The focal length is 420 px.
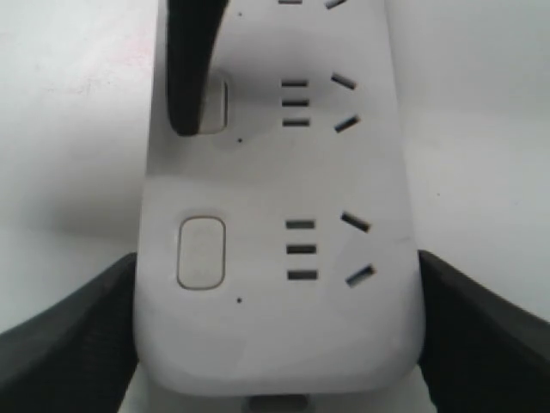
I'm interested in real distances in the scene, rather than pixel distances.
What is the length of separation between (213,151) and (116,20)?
3.20 inches

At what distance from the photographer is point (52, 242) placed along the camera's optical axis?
0.423 feet

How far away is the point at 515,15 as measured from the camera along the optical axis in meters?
0.166

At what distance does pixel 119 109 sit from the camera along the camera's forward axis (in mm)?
144

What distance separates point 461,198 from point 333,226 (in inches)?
2.38

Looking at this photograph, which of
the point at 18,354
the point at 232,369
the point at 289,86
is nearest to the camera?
the point at 18,354

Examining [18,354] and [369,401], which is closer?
[18,354]

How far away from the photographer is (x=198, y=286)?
97 millimetres

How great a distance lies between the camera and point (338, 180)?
10.7cm

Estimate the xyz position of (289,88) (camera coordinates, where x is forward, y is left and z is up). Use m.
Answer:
(0.115, -0.004, 0.027)

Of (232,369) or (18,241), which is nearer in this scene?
(232,369)

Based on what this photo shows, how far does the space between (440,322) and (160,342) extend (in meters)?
0.063

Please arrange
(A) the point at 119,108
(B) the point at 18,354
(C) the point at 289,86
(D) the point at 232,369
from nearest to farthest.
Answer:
(B) the point at 18,354
(D) the point at 232,369
(C) the point at 289,86
(A) the point at 119,108

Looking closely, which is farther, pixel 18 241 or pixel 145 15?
pixel 145 15

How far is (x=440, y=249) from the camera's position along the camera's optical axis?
134mm

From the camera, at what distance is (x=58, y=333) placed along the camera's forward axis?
7.5 cm

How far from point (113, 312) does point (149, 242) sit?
0.057 ft

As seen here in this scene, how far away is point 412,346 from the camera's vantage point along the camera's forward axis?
0.096m

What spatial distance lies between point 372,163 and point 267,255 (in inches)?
1.42

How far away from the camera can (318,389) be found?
0.301 feet

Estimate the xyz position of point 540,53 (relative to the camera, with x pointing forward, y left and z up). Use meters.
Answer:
(0.161, -0.101, 0.050)

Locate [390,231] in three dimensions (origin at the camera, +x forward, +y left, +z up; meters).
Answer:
(0.104, -0.029, -0.011)

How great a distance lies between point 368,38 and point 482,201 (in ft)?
0.215
